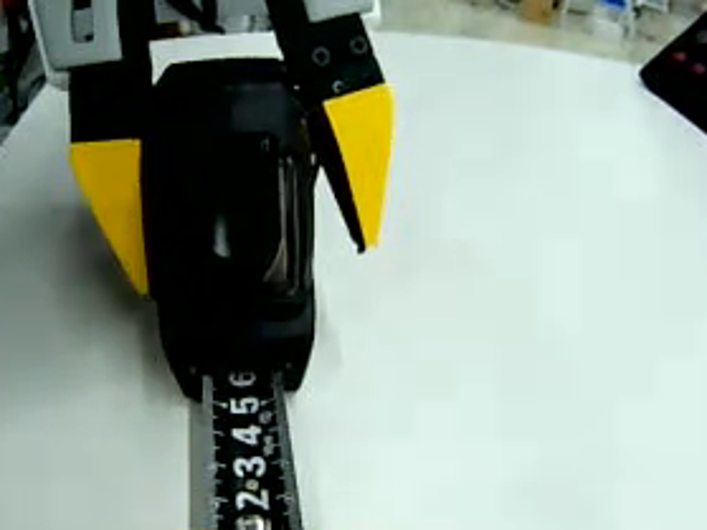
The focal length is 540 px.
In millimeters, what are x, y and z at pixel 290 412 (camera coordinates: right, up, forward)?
(-19, -45, 161)

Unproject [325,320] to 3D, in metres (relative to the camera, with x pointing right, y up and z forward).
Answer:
(-0.010, -0.020, 0.193)

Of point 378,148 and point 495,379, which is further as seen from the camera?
point 495,379

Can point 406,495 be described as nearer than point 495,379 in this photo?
Yes

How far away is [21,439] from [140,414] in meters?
0.040

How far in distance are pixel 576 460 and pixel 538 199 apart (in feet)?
0.512

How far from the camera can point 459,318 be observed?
201 millimetres

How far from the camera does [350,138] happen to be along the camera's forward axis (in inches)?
6.06

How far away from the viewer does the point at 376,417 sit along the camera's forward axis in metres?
0.163

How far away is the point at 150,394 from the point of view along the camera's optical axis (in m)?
0.159

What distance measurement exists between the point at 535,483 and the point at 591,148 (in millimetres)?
266

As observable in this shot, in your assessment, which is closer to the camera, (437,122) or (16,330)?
(16,330)

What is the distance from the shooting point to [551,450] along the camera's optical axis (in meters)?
0.159

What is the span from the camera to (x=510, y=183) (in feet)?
0.936

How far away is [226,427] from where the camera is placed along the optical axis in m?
0.139

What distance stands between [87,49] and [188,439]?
12.1 cm

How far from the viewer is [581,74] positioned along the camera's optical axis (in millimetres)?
490

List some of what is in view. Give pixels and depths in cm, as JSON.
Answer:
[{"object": "blade", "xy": [249, 480], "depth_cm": 12.5}]
